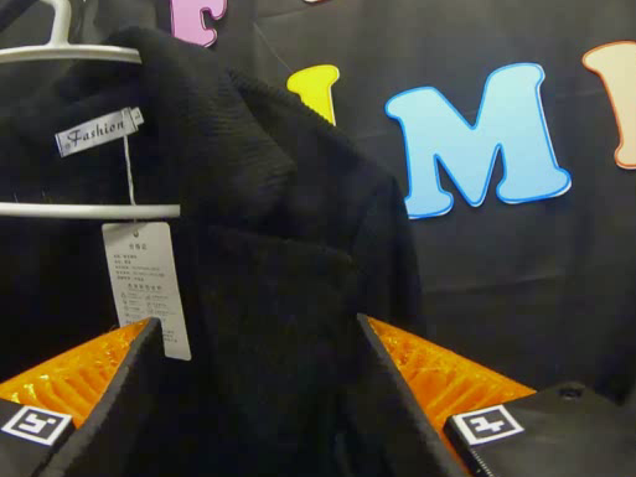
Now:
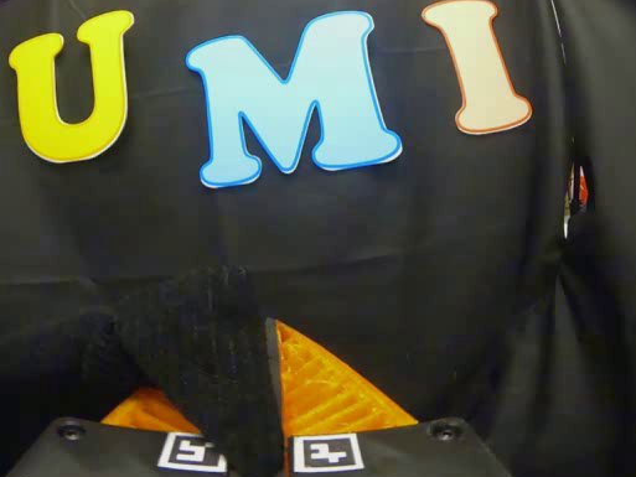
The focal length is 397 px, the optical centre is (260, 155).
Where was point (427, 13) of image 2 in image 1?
[586, 59]
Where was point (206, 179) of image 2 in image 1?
[407, 211]
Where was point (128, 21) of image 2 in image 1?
[334, 75]
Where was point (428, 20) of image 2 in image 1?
[588, 65]
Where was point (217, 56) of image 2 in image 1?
[413, 105]
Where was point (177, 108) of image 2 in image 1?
[380, 150]
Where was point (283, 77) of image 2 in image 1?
[471, 123]
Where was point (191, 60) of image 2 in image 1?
[390, 108]
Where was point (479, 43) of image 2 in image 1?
[631, 85]
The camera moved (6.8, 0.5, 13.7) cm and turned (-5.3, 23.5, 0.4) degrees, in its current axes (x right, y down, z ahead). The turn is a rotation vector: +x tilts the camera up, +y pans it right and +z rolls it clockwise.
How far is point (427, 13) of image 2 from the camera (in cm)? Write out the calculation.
In image 1: (586, 59)
Lens distortion: too large to triangulate
Depth by eye ~ 68.5 cm
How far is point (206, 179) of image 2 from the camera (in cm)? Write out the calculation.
In image 1: (407, 211)
Lens distortion: too large to triangulate
Depth by eye ~ 70.9 cm
